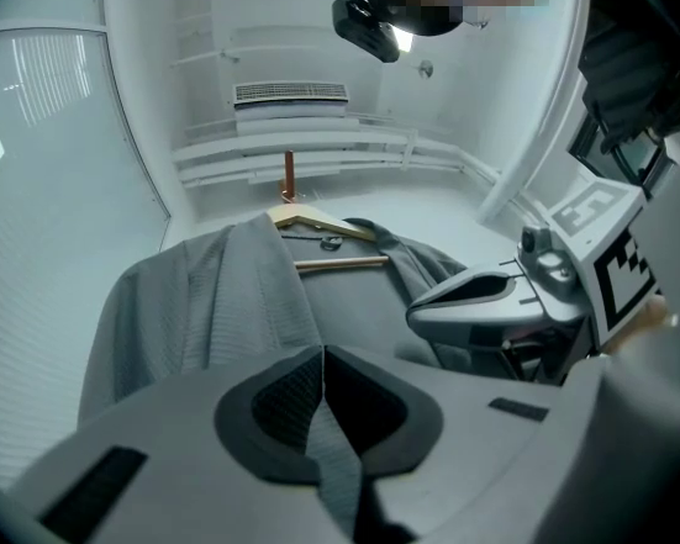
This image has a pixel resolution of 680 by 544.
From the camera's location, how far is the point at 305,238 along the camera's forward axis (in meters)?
0.263

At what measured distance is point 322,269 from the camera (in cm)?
23.3

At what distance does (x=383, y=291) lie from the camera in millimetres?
231

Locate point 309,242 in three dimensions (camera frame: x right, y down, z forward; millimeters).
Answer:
(-44, -42, 260)

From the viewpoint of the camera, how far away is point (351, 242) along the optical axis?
0.276m

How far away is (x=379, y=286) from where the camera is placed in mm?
234

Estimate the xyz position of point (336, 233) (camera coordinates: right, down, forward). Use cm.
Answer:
(-0.5, -5.9, 28.1)

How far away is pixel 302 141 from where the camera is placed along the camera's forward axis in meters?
1.080

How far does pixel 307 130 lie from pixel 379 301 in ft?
4.435

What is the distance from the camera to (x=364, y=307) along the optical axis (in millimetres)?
212

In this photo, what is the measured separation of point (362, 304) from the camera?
21.4cm

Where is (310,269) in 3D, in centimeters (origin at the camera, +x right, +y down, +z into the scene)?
(-3.6, -0.3, 22.8)

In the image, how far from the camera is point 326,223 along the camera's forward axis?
0.280 meters
